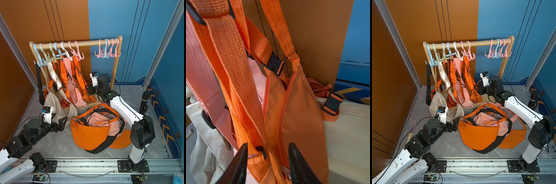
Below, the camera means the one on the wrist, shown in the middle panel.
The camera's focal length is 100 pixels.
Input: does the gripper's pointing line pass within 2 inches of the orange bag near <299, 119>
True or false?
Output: False.
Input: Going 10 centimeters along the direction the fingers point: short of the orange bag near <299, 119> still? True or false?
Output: True.
